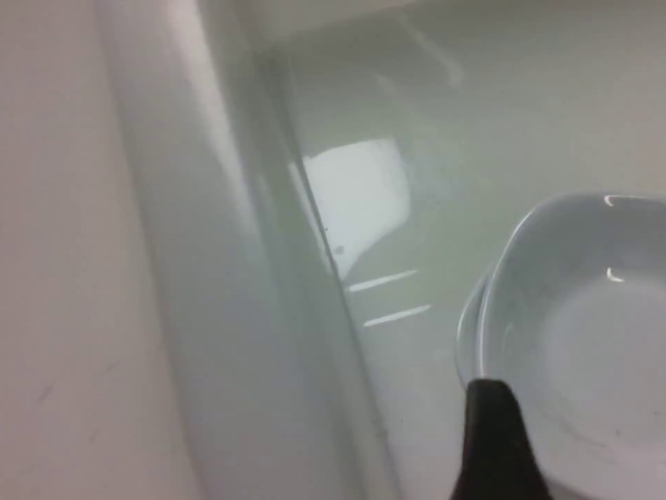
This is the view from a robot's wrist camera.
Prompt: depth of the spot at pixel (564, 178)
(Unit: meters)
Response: Roughly 0.310 meters from the viewpoint.

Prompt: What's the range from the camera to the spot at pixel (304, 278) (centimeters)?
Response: 30.1 centimeters, roughly.

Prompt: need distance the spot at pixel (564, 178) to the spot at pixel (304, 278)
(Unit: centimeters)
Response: Roughly 13.9 centimeters.

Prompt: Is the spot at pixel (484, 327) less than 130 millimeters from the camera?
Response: no

